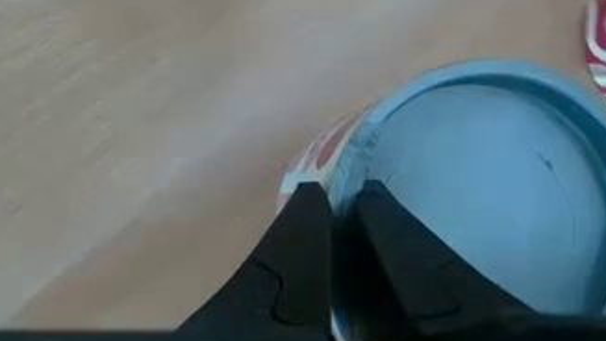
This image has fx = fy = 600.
point 403,149 or point 86,164 farther away: point 86,164
estimated depth of point 291,208 (centimeters): 9
point 97,251 compared to point 484,308, nearer: point 484,308
camera depth of point 534,0 (centimeters): 22
point 512,175 distance from viewpoint (centimeters): 11
